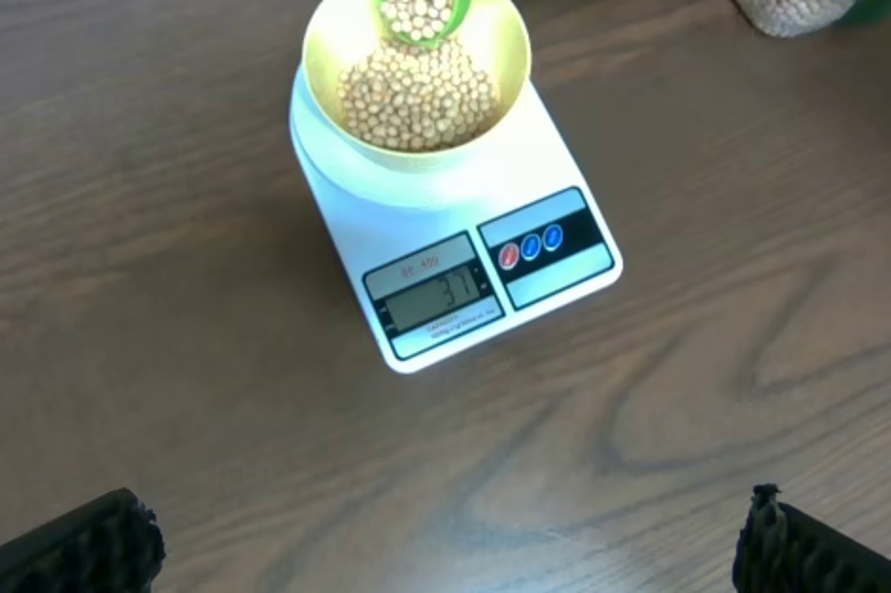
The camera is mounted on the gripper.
### which way in the cam pic up or down so the jaws face the bowl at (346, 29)
up

### left or right to line up w/ the white scale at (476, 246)?
right

### The gripper needs to line up with the bowl; what side-to-side move does that take, in millimeters?
60 mm left

### Robot self-check: advance 240 mm in gripper direction; still short of the bowl?
yes

### Is the white scale beyond where the jaws end up after a 200 mm advance along their pointing direction?
yes

